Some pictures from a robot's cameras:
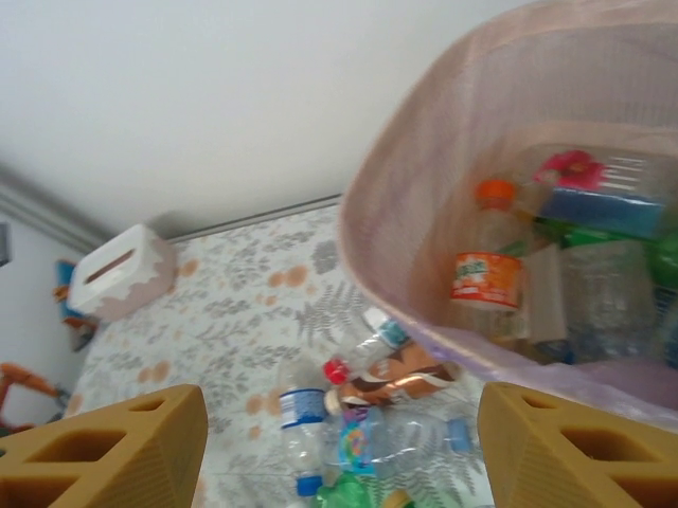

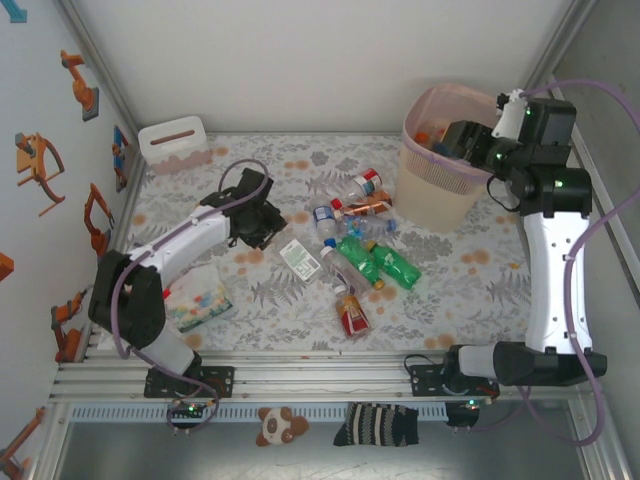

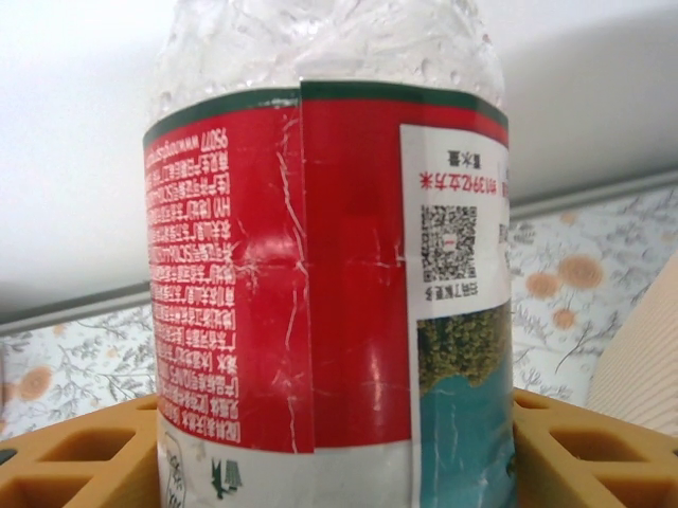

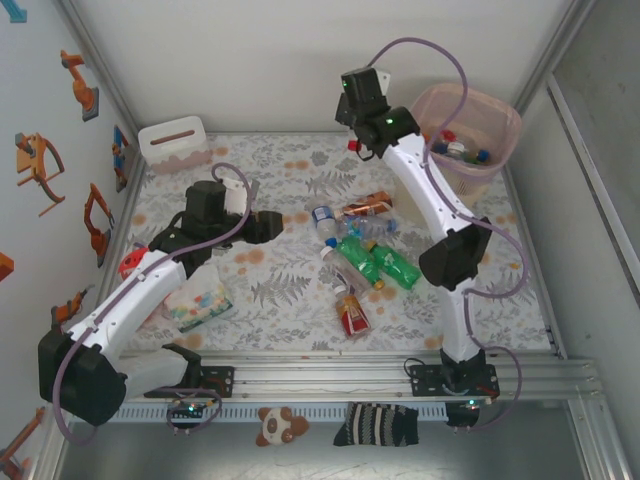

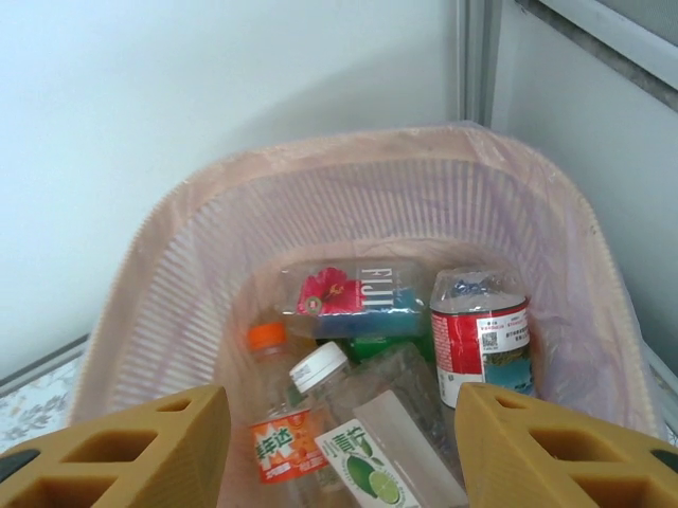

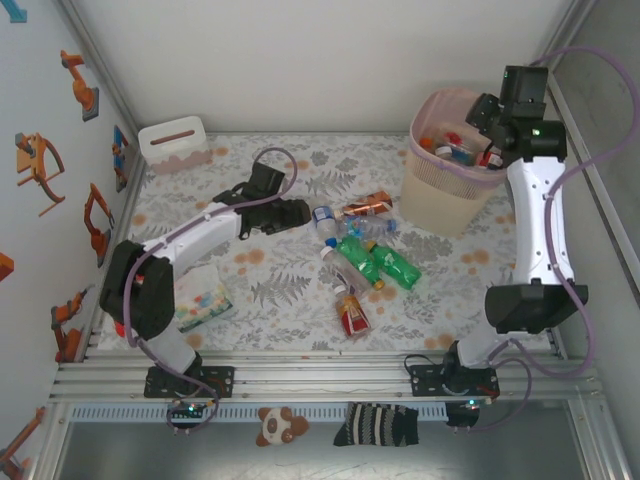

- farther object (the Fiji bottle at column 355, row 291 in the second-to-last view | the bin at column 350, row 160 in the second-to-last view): the Fiji bottle
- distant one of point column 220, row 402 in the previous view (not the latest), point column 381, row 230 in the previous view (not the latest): point column 381, row 230 in the previous view (not the latest)
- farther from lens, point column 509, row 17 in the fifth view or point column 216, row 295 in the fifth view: point column 509, row 17 in the fifth view
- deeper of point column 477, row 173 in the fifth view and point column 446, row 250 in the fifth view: point column 446, row 250 in the fifth view
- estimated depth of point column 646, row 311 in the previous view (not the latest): 53.0 cm
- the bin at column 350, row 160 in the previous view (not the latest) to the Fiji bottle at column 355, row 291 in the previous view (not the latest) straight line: 11.0 cm
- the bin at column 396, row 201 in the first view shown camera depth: 31.0 cm
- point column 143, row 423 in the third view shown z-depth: 7.2 cm
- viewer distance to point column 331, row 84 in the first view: 56.4 cm
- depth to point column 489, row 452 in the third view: 6.0 cm
